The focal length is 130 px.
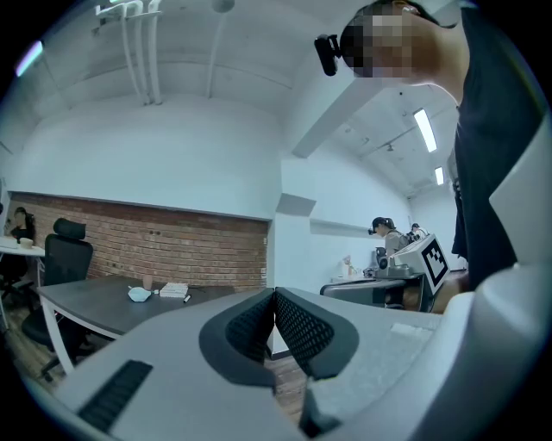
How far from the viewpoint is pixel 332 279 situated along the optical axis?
158.8cm

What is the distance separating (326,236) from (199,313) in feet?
5.88

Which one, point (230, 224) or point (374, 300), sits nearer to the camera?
point (374, 300)

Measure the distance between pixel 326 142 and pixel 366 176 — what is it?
3.854 feet

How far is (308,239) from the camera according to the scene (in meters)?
1.33

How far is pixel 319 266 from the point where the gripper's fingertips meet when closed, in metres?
1.62

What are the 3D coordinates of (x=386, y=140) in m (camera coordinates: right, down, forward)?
(2.089, -1.534, 1.770)

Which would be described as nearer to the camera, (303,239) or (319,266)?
(303,239)

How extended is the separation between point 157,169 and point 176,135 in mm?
453

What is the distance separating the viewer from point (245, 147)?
1.34 meters

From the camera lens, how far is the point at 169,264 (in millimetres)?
950

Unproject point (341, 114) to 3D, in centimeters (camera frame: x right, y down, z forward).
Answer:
(54.2, -88.9, 83.2)

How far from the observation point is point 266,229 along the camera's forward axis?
1.40 m

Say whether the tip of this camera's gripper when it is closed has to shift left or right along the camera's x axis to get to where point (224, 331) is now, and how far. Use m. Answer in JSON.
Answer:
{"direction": "left", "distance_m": 0.032}

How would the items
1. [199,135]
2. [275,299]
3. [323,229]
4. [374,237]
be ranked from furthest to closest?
[374,237], [323,229], [199,135], [275,299]

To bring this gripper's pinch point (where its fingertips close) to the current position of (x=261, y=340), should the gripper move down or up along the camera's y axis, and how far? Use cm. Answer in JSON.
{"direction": "down", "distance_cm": 3.7}

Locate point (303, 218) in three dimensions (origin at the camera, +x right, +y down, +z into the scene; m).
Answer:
(0.293, -0.041, 1.364)

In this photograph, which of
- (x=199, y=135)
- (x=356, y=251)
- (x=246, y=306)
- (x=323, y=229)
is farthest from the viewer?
(x=356, y=251)

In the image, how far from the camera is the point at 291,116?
1367 mm

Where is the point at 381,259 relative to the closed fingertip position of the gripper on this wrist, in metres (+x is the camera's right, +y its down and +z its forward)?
(0.173, 0.010, 0.072)

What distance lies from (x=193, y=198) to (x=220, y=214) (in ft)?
0.91

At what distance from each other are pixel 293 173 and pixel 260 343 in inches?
51.93

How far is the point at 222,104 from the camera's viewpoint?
1.36m

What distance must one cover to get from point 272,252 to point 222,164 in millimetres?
999

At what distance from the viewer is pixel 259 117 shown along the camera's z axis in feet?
5.08

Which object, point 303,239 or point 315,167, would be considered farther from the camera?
point 315,167

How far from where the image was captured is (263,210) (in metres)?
1.27
